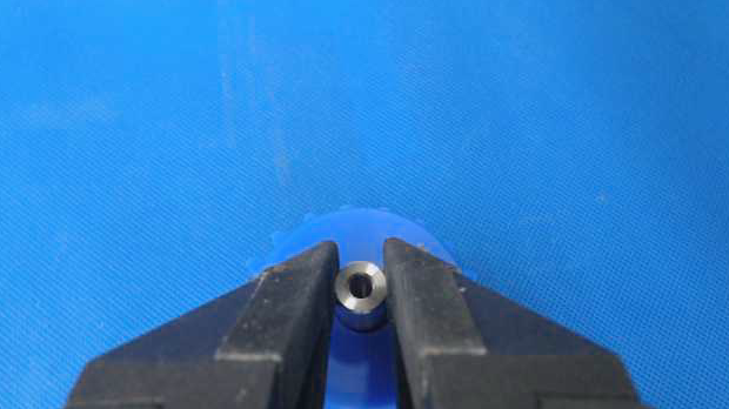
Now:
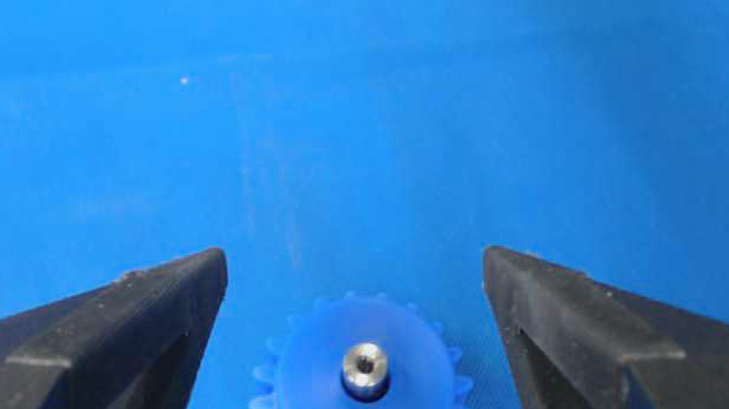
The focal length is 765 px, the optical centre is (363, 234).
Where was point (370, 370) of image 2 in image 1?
[368, 295]
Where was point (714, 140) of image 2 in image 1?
out of view
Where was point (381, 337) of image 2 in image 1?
[381, 257]
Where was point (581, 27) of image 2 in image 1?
out of view
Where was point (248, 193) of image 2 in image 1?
[225, 98]
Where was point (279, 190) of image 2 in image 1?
[260, 95]
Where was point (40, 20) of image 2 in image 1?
out of view
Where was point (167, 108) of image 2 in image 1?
[130, 1]
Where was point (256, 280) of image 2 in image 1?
[235, 197]
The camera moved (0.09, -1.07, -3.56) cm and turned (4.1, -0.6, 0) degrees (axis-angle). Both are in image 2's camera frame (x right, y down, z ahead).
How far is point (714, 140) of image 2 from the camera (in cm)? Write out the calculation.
In image 1: out of view, so can't triangulate
Depth ≈ 30.6 cm
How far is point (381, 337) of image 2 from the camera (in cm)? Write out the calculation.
In image 1: (381, 257)
Lens distortion: small
With the camera's turn undone = (381, 257) rotated by (-4.1, 0.6, 0) degrees = (389, 312)
Parallax in y = 312 - 337 = -25 px
Pixels from centre = 312 - 234 = 78 px
Depth = (focal length * move down - pixels from centre * move ahead) / parallax = (765 * (-1.07) - 78 * (-3.56)) / (-25) = (-818.55 - (-277.68)) / (-25) = -540.87 / (-25) = 21.6 cm
